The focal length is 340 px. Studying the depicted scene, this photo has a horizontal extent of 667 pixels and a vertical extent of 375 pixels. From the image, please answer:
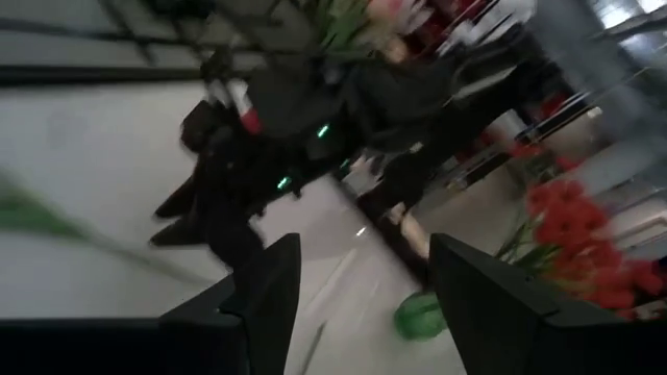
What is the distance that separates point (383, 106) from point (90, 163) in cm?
31.9

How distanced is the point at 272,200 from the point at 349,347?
0.893 ft

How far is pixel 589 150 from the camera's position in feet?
13.853

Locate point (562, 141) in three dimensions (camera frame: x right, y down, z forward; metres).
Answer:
(2.922, -0.637, 4.313)

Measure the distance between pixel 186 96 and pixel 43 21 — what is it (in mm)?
1521

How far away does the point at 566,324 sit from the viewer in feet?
0.174

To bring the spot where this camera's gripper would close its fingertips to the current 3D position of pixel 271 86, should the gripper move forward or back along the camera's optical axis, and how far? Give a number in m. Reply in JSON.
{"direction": "forward", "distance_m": 0.132}

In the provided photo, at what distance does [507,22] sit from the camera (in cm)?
217.4

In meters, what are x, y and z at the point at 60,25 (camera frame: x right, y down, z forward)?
(-1.243, -0.747, 1.511)

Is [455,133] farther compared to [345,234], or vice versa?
[345,234]

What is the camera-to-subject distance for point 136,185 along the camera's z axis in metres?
0.383

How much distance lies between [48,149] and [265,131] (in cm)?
26.4

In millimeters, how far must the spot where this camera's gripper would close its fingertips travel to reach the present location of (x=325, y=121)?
148

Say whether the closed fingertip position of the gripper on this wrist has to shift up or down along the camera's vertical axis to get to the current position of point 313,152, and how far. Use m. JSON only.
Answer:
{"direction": "up", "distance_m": 0.049}

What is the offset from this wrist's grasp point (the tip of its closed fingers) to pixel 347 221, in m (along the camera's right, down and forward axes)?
(0.013, 0.040, 0.541)

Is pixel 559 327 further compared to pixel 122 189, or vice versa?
pixel 122 189

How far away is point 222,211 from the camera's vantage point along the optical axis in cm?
27.3

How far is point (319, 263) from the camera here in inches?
20.76

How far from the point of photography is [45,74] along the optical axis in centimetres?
37.3

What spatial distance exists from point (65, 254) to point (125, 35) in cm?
191.2

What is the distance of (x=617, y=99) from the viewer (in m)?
3.924

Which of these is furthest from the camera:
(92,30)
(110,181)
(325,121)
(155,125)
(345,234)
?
(92,30)

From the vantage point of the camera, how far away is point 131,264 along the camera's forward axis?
1.092 ft

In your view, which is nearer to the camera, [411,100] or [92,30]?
[411,100]

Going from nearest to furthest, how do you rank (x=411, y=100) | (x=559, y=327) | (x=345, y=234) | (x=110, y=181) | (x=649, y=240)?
(x=559, y=327) → (x=411, y=100) → (x=110, y=181) → (x=345, y=234) → (x=649, y=240)

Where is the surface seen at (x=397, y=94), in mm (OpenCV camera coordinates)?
(52, -81, 285)

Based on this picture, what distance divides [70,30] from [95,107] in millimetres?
1590
